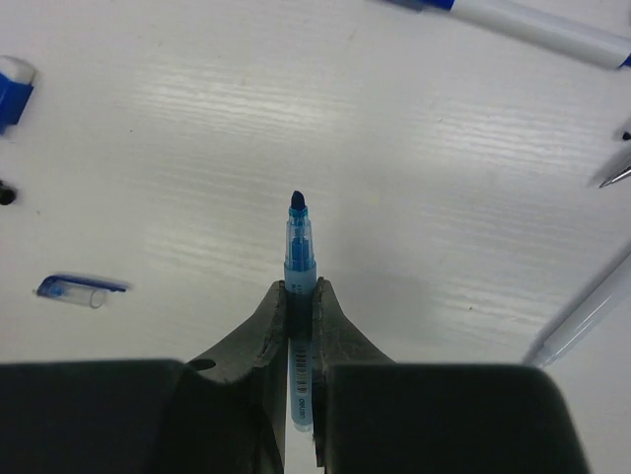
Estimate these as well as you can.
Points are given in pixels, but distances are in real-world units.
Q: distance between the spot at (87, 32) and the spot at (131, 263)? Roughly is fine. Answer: About 11 centimetres apart.
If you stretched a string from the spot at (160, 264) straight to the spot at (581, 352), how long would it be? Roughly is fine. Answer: 20 centimetres
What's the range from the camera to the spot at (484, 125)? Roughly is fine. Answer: 16 centimetres from the camera.
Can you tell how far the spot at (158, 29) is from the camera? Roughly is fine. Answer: Roughly 17 centimetres.
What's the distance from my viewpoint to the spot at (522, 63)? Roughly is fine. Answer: 15 centimetres from the camera.
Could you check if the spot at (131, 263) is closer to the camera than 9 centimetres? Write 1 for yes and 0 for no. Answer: 0
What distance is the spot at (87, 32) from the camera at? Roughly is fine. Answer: I'd estimate 18 centimetres.
